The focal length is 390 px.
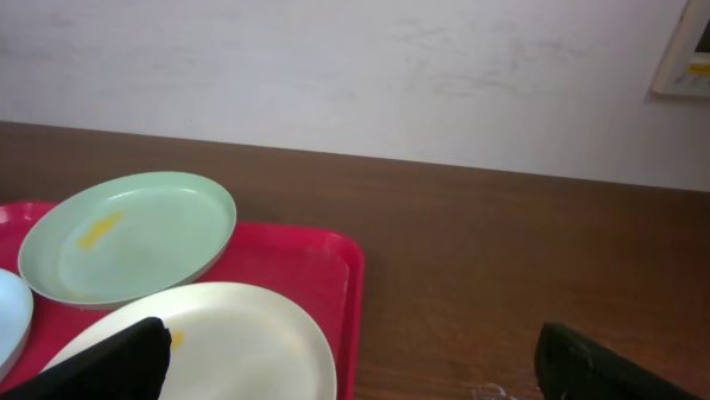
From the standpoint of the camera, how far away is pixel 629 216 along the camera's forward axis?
518 mm

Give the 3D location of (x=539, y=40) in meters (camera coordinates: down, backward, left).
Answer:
(-0.219, -0.529, -0.254)

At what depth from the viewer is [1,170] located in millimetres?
518

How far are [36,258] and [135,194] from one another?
117 millimetres

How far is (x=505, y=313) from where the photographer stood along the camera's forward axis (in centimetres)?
34.4

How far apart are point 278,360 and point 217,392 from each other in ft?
0.147

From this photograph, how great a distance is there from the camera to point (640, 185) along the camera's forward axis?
605mm

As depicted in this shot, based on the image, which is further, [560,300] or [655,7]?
[655,7]

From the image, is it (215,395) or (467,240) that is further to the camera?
(467,240)

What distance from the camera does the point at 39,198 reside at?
0.461 meters

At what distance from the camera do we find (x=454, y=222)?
47.5 cm

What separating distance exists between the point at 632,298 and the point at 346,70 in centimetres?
45.2

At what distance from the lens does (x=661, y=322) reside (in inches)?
13.68

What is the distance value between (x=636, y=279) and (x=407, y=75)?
1.253 ft

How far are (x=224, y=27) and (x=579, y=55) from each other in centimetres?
50.8

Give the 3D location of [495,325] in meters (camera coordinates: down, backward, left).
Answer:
(0.108, -0.331, -0.120)

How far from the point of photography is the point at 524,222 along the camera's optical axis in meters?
0.487

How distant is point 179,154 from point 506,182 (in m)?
0.505

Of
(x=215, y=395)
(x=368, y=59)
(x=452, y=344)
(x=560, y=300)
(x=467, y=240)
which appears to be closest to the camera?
(x=215, y=395)

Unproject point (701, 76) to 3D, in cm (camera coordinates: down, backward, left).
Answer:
(-16.8, -52.4, -47.1)

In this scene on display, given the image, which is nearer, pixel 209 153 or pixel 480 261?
pixel 480 261

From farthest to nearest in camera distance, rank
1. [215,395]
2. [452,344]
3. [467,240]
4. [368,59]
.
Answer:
[368,59]
[467,240]
[452,344]
[215,395]

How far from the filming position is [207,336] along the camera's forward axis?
293 mm
